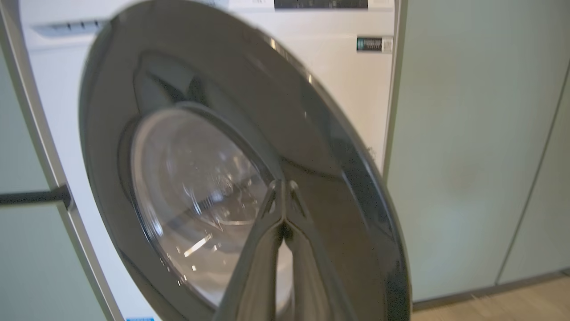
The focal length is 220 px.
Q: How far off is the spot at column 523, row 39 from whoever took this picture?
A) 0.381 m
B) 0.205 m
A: A)
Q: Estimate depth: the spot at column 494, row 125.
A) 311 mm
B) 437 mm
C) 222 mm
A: B)
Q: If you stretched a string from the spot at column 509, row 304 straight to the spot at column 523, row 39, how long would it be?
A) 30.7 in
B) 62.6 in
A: A)
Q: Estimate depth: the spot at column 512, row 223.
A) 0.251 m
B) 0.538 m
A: B)
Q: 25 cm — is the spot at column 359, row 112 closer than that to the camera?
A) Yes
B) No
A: B)
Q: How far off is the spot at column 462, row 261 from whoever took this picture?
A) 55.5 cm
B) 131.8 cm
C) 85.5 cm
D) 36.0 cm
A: A)
